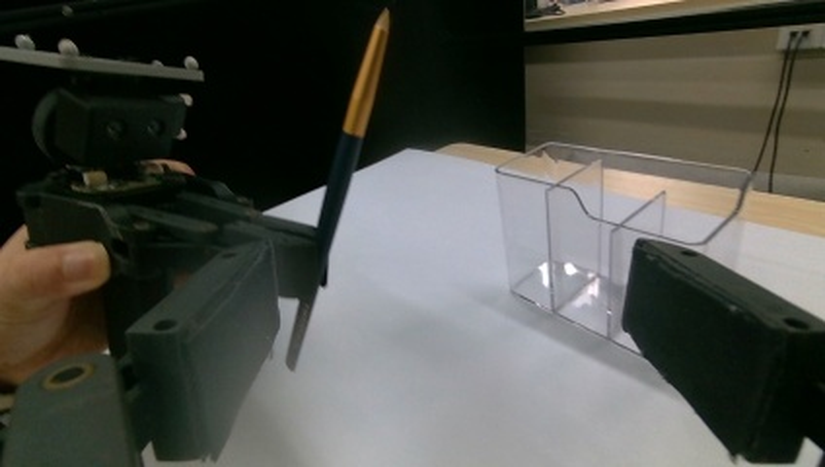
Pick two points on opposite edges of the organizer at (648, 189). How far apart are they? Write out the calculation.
Physical size ≈ 11.6 cm
Edge pixels: (600, 334), (627, 153)
Size in pixels = √((627 - 600)² + (334 - 153)²) = 183 px
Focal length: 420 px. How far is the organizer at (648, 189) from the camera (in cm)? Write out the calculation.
Depth = focal length × physical size / size in pixels = 420 × 11.6 / 183 = 26.6 cm
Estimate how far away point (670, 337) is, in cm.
8.1
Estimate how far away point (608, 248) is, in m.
0.233
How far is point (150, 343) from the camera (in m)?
0.060
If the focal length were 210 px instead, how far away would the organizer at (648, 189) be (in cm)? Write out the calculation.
Depth = focal length × physical size / size in pixels = 210 × 11.6 / 183 = 13.3 cm
